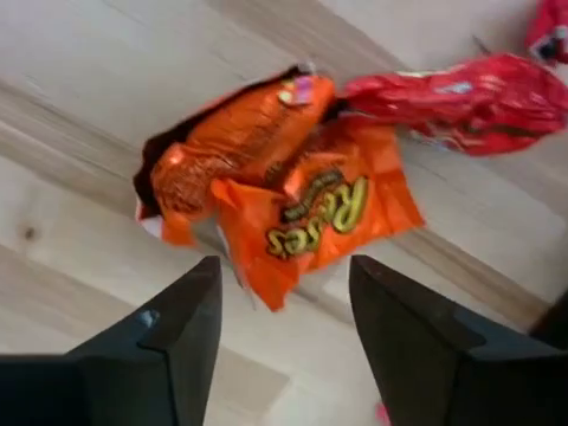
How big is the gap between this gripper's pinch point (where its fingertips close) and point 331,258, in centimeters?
2.5

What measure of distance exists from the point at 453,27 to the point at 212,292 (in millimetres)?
120

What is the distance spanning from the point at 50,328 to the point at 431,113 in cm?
16.6

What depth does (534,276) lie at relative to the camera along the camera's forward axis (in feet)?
0.563

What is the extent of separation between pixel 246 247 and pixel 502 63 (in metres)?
0.098

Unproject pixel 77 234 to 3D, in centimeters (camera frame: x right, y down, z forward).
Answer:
(-7.9, 0.8, 14.3)

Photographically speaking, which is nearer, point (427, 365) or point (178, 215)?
point (427, 365)

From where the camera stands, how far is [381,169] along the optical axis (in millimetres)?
133

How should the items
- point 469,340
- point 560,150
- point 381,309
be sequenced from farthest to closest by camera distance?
1. point 560,150
2. point 381,309
3. point 469,340

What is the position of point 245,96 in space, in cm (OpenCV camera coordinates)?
(-1.2, -3.5, 11.5)

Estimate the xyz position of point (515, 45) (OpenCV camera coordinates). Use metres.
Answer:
(0.080, -0.058, 0.138)

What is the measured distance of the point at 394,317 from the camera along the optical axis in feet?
0.276

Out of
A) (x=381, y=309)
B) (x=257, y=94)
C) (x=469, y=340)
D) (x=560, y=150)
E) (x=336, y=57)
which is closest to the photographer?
(x=469, y=340)

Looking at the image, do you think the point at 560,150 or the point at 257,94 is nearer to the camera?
the point at 257,94

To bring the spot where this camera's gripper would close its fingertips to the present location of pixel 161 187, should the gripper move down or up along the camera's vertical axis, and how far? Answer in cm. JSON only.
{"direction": "up", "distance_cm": 2.6}

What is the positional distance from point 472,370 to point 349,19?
0.368 ft

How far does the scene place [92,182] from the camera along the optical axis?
0.451 ft

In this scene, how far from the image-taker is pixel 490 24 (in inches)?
5.30

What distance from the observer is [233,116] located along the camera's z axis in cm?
11.5

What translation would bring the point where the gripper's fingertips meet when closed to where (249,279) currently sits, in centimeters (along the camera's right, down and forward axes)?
(-1.5, 0.4, 1.7)

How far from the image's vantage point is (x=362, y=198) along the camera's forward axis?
13.1 centimetres

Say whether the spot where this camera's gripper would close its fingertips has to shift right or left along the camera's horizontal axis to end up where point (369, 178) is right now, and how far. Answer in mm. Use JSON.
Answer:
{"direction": "right", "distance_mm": 25}

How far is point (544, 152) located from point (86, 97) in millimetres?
170

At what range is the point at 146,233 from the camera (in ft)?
0.480

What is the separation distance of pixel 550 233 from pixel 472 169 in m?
0.047

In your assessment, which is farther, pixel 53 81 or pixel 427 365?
pixel 53 81

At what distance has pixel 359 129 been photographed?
122 mm
